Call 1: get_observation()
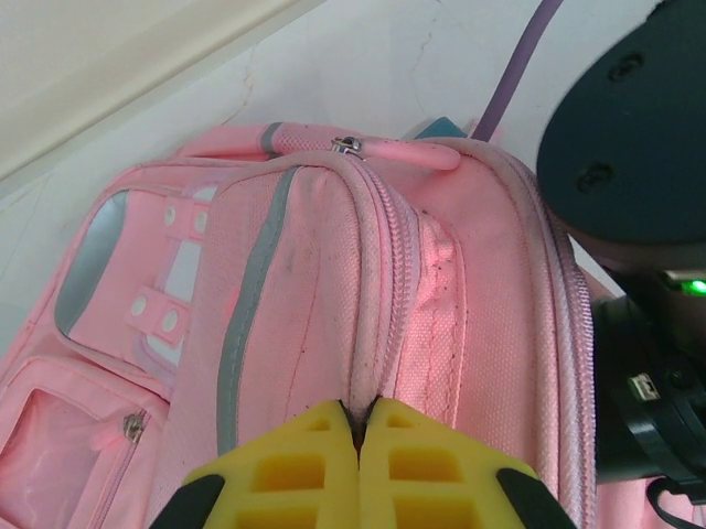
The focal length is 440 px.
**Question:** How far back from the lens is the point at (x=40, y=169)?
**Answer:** 42.8 cm

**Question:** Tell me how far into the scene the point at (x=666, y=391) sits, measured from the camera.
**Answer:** 12.1 cm

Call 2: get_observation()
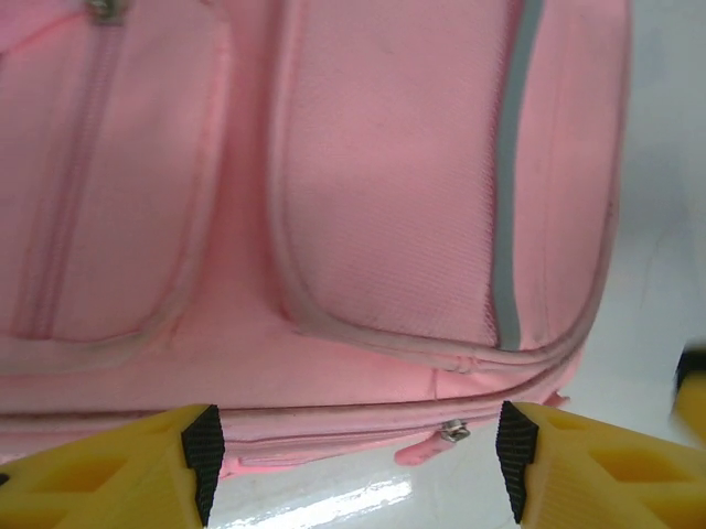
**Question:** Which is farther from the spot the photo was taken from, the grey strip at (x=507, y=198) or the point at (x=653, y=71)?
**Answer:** the point at (x=653, y=71)

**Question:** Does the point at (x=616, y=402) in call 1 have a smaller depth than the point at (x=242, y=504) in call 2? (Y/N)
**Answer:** Y

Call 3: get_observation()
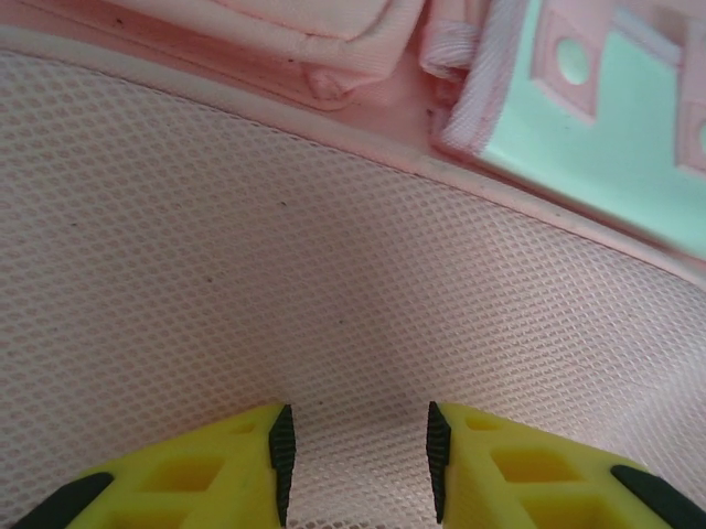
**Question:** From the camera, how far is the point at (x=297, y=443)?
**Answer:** 9.0 cm

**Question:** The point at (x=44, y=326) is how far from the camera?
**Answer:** 8.1 cm

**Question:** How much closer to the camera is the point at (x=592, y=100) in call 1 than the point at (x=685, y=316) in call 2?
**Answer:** 35.4 cm

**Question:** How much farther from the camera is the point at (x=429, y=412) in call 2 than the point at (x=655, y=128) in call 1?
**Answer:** 8.2 cm

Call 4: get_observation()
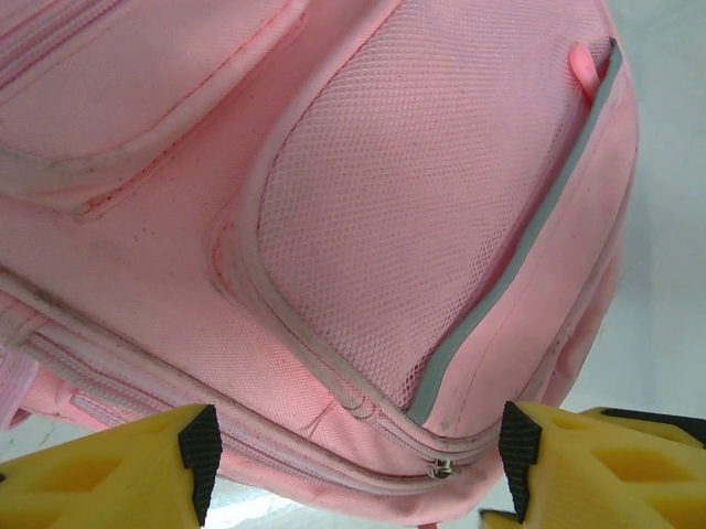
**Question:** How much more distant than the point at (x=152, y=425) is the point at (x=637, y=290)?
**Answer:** 38.7 cm

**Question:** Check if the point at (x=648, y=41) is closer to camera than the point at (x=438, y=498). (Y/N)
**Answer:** N

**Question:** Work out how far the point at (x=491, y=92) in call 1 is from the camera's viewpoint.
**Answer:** 41.6 cm

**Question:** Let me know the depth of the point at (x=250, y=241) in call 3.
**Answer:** 9.2 cm

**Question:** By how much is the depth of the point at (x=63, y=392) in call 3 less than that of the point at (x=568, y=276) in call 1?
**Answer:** 2.6 cm

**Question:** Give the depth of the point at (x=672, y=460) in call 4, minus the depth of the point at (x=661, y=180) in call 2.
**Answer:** -39.4 cm

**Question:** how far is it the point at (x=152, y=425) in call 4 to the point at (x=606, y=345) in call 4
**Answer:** 45.6 cm

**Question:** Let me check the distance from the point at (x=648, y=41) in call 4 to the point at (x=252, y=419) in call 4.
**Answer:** 62.3 cm

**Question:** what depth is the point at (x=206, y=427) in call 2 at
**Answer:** 8.6 cm

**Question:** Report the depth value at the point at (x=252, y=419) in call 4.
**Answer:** 13.2 cm

